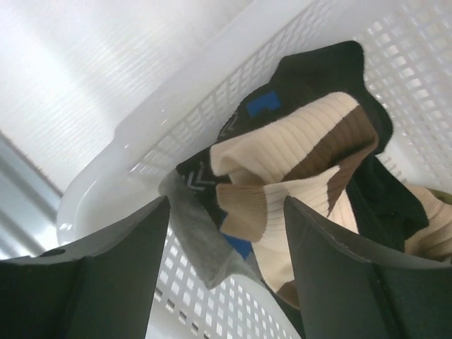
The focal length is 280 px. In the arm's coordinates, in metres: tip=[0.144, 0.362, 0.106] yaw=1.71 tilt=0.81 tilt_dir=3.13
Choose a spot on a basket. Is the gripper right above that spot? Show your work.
Basket: pixel (404, 35)
Where the gripper would land: (223, 198)
Error right in the image ≈ 0.129 m
Error up in the image ≈ 0.104 m
Image right, in the arm's axes = (cos(yaw), sin(yaw)) = (cos(1.71), sin(1.71)) = (-0.139, 0.990)
Image up, in the arm's axes = (-sin(yaw), cos(yaw)) = (-0.990, -0.139)
Move = error right × image right + error up × image up = 0.129 × (-0.139, 0.990) + 0.104 × (-0.990, -0.139) = (-0.121, 0.113) m
New position = tip + move = (0.144, 0.362) + (-0.121, 0.113) = (0.023, 0.475) m
Length of the move = √((-0.121)² + 0.113²) = 0.166 m
Lined up (within 0.02 m)? 0.166 ≥ 0.02, so no
